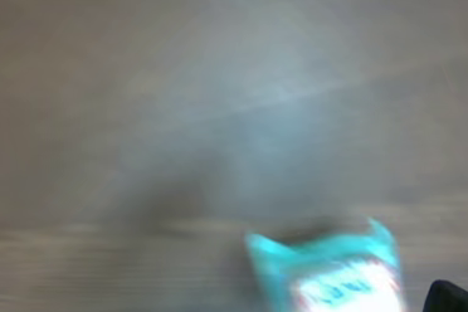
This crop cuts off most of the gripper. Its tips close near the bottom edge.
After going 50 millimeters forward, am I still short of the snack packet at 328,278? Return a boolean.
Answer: True
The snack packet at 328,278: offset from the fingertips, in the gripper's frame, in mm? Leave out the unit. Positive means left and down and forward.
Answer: (-64, 70, 85)
